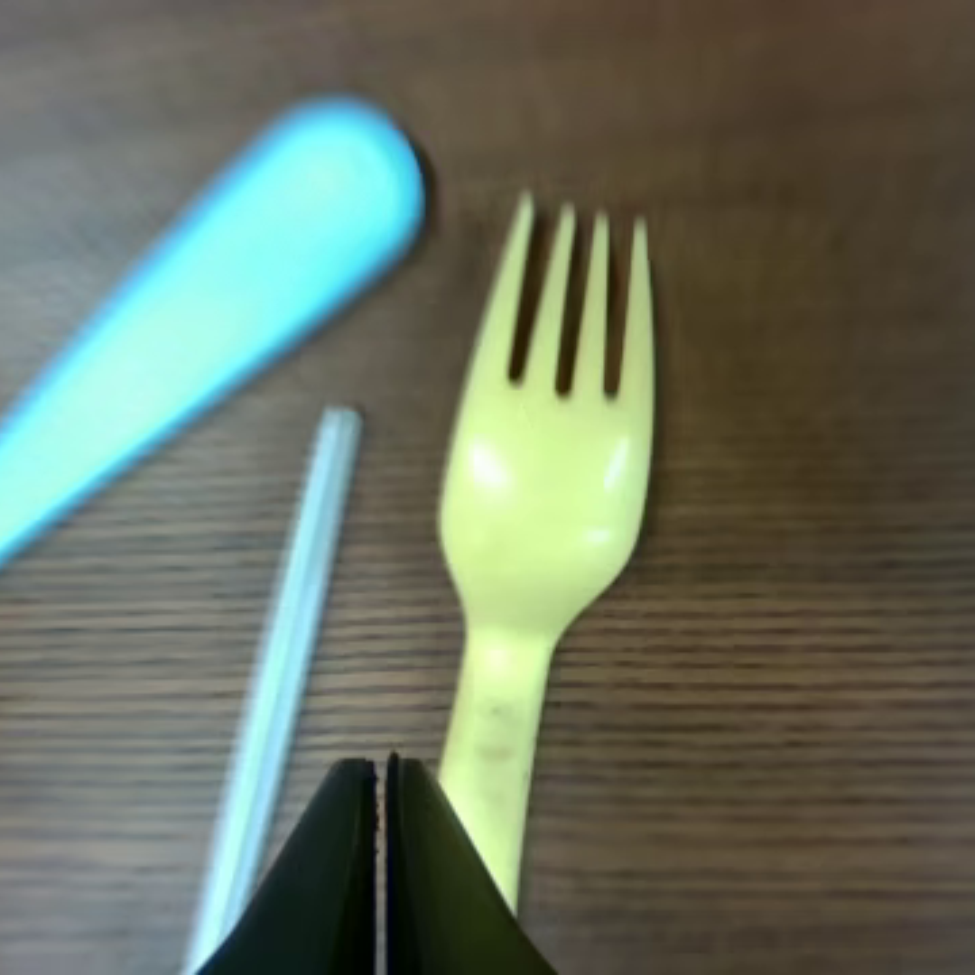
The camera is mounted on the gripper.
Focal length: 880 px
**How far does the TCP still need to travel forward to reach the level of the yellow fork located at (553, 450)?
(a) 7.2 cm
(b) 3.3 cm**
(b)

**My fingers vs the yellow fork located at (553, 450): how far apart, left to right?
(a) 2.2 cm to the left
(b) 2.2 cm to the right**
(b)

